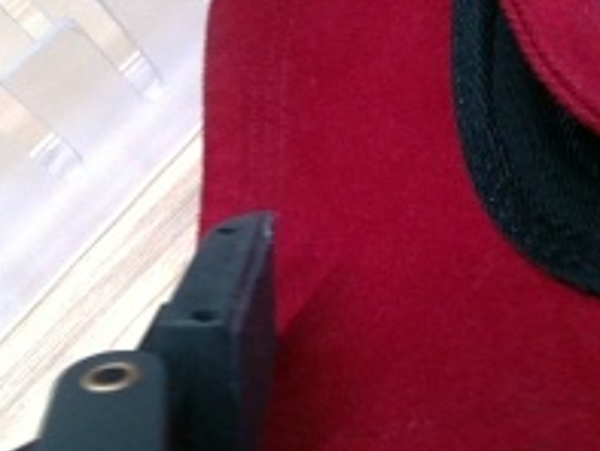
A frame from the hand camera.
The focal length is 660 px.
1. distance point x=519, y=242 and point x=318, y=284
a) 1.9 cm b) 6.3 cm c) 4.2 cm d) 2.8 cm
c) 4.2 cm
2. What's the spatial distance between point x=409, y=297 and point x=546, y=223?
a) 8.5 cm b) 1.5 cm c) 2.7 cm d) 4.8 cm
c) 2.7 cm
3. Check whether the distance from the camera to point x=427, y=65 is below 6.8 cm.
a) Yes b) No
b) No
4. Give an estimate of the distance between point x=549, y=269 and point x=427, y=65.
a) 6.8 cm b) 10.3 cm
a) 6.8 cm
